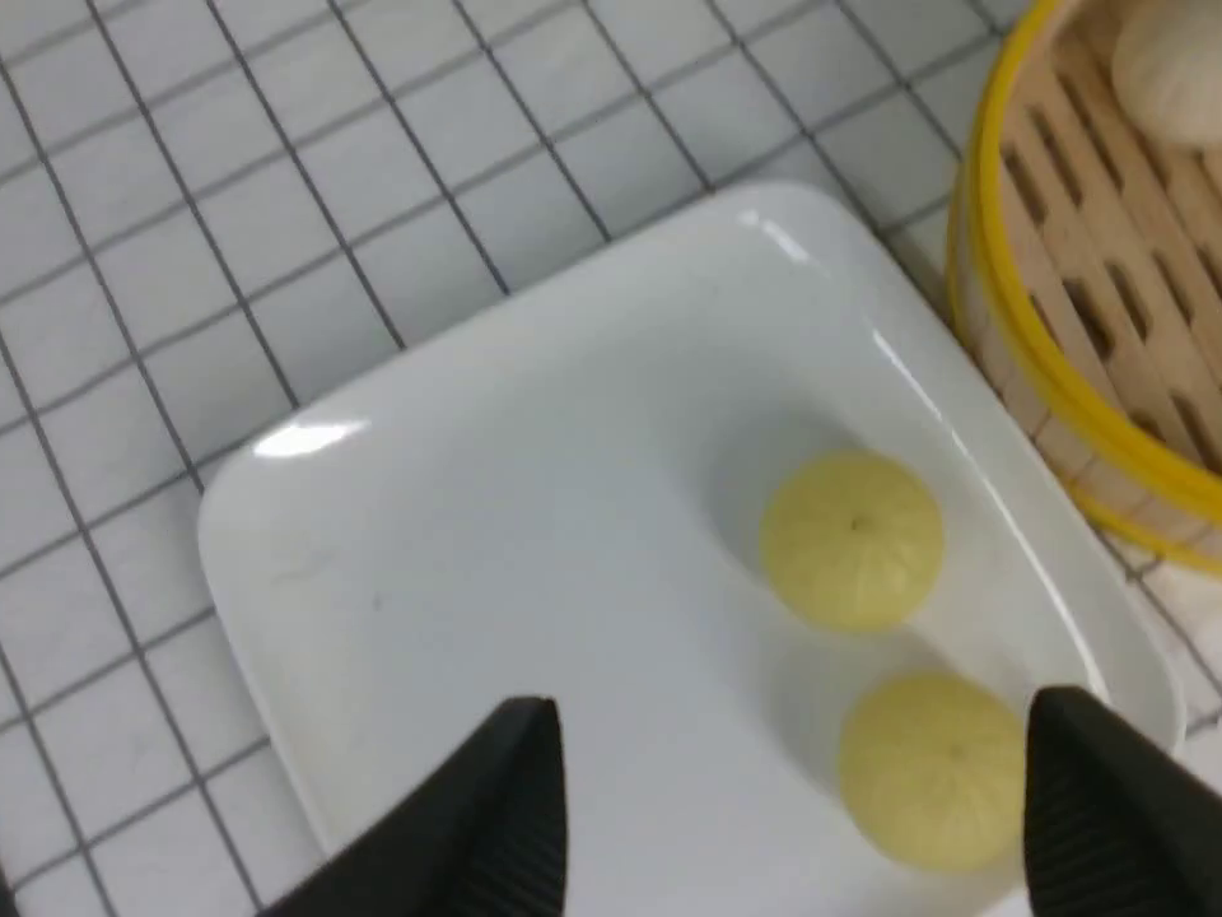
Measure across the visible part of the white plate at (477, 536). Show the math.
Actual span ≈ 24.5 cm
Opposite edges: (315, 828), (1037, 456)
Apparent span = √((1037 - 315)² + (828 - 456)²) = 812 px
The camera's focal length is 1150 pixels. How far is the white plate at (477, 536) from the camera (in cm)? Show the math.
Depth = focal length × actual span / apparent span = 1150 × 24.5 / 812 = 34.7 cm
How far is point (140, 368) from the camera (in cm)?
41.4
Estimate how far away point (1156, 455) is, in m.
0.308
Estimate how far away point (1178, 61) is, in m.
0.342
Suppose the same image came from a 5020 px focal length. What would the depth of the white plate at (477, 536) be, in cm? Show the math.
Depth = focal length × actual span / apparent span = 5020 × 24.5 / 812 = 151.5 cm
